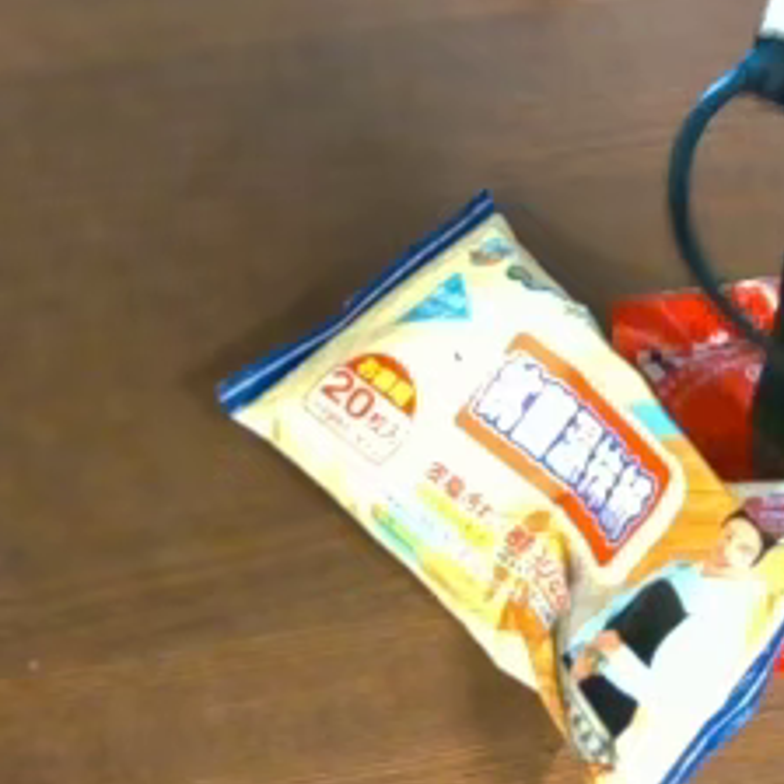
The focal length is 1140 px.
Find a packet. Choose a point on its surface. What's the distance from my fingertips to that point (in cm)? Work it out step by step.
Where the fingertips would meet: at (428, 734), depth ≈ 9.5 cm
Packet: at (463, 414), depth ≈ 39.6 cm
Ahead = object depth − fingertip depth = 39.6 − 9.5 = 30.1 cm
Right of the fingertips ≈ 0.9 cm
Down from the fingertips ≈ -0.5 cm
Total distance = √(ahead² + right² + down²) = √(30.1² + 0.9² + (-0.5)²) = 30.1 cm
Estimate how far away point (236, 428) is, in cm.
44.2
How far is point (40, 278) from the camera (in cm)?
47.1
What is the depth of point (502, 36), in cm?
54.6
